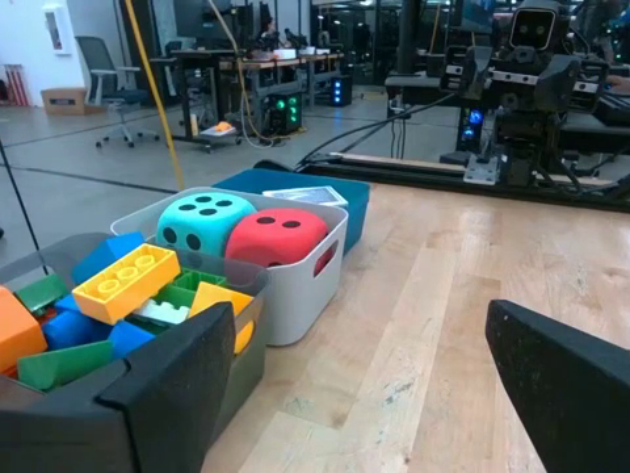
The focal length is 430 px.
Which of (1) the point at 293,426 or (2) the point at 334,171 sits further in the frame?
(2) the point at 334,171

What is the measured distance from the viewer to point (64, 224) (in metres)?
2.72

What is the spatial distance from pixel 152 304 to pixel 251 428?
109mm

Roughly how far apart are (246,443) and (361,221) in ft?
1.07

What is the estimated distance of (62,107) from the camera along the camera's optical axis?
5581mm

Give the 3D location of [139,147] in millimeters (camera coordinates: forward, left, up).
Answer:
(4546, 1869, 944)

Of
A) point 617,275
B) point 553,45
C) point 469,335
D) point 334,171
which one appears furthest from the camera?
point 334,171

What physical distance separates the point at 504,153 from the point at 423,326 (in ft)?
1.43

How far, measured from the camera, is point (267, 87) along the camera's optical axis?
16.213ft

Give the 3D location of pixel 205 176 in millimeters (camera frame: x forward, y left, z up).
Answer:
(3524, 905, 492)

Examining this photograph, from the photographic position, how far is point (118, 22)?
4938 millimetres

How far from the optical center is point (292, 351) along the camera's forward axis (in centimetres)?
35.3

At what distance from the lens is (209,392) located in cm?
8.9

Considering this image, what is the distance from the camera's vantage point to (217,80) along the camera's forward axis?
469.3 centimetres

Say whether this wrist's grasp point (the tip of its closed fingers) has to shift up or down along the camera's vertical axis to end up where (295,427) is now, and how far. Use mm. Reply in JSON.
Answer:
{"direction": "down", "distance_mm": 108}

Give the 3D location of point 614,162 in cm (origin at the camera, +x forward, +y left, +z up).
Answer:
(91.8, -65.7, 16.2)

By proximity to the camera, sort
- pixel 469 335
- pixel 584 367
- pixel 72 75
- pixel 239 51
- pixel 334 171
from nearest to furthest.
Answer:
pixel 584 367, pixel 469 335, pixel 334 171, pixel 239 51, pixel 72 75

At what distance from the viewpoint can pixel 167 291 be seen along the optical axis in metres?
0.31

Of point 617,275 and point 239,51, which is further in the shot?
point 239,51

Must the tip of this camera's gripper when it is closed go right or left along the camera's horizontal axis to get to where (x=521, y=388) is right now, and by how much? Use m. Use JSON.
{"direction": "right", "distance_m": 0.033}

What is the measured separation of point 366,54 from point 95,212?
13.640 ft

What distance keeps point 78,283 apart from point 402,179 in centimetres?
55.9

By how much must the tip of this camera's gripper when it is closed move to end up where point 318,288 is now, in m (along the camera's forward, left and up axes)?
(0.266, 0.008, -0.026)

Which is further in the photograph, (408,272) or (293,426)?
(408,272)

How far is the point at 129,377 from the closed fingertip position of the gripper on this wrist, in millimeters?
59

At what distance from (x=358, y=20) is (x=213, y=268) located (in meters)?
5.84

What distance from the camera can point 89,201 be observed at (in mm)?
3085
